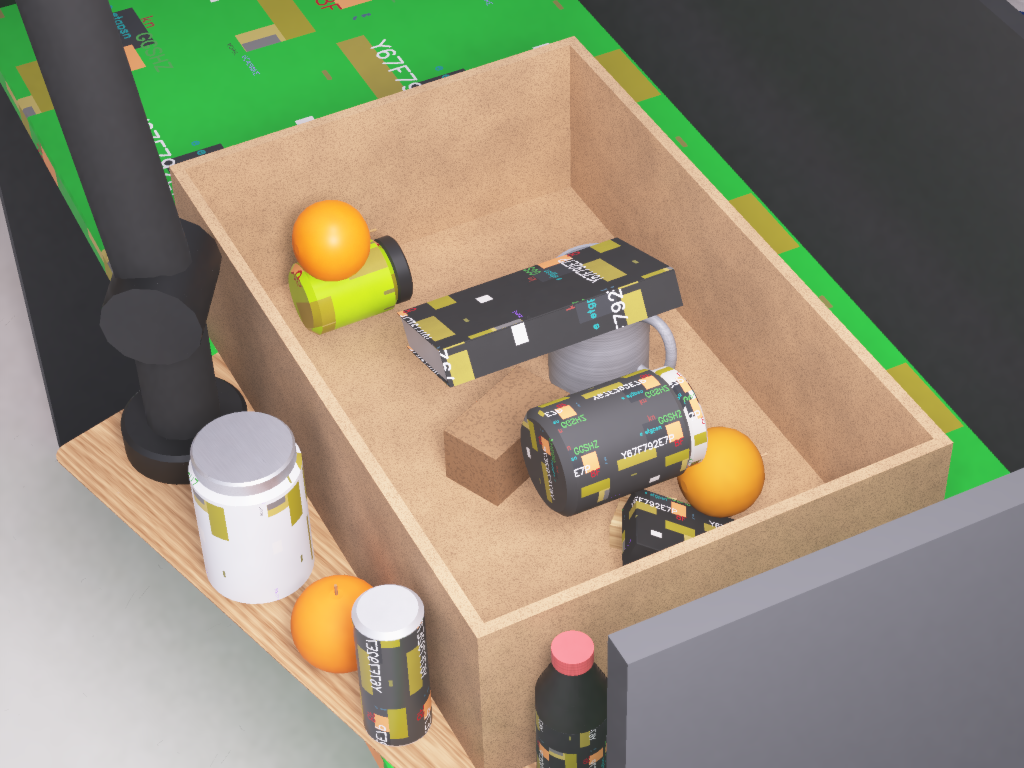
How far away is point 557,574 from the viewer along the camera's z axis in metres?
1.81

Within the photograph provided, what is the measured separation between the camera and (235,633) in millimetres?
2658

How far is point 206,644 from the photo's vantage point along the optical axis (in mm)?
2646

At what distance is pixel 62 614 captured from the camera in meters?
2.69

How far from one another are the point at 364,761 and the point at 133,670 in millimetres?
309

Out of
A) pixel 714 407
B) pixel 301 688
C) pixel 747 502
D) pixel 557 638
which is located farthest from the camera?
pixel 301 688

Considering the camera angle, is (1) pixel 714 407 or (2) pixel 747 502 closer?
(2) pixel 747 502

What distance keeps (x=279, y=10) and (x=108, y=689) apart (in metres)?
0.81

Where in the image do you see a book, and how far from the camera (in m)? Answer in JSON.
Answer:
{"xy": [539, 310], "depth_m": 1.756}

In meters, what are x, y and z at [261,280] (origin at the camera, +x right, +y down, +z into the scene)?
(-0.231, -0.096, 2.060)

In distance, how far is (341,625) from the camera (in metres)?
1.70

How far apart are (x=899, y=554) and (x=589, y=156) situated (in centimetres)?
105.8

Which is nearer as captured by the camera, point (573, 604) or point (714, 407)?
point (573, 604)

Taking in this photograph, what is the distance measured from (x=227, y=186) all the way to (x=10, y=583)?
932 mm

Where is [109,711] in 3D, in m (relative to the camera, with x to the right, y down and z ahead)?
(-0.465, 0.378, 2.578)

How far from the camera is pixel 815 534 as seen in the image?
1.67 metres

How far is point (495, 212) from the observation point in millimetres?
2146

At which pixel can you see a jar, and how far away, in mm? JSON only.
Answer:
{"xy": [251, 507], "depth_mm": 1717}

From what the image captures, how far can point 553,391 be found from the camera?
1.88m
